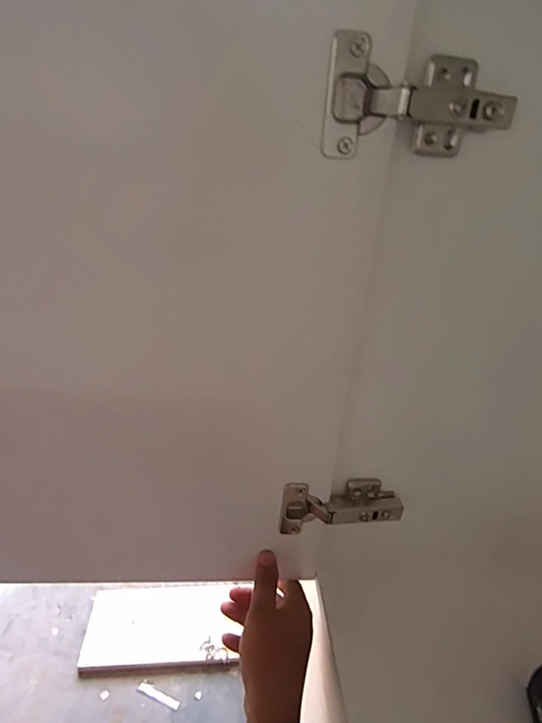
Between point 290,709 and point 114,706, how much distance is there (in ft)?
2.244

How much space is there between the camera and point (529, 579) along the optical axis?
48.8 cm

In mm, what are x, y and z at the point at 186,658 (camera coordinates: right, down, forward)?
(-175, 610, 898)

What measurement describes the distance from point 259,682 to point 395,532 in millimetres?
243

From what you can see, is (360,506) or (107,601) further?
(107,601)

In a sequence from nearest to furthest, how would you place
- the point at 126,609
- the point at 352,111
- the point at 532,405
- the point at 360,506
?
the point at 352,111
the point at 360,506
the point at 532,405
the point at 126,609

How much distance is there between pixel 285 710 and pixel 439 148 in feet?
1.424

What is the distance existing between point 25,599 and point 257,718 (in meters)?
0.877

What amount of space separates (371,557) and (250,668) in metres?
0.221

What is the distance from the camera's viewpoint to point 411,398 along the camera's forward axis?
23.56 inches

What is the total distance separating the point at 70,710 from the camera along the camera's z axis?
32.38 inches

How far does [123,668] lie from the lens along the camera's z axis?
884mm

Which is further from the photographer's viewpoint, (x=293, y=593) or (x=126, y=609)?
(x=126, y=609)

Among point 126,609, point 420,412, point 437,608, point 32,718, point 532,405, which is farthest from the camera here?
point 126,609

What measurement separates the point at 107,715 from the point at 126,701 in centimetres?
3.6

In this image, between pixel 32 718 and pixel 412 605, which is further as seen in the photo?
pixel 32 718

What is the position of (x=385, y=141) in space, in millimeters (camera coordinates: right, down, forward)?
(68, -132, 262)

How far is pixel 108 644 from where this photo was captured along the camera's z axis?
2.986ft

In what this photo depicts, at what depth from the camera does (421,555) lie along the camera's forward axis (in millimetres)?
509

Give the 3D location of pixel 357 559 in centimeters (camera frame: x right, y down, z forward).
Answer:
(10.6, 24.5, 53.9)

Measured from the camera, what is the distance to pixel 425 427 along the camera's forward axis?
0.578 metres

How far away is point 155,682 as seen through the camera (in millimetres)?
875

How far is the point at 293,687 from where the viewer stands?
1.207 ft
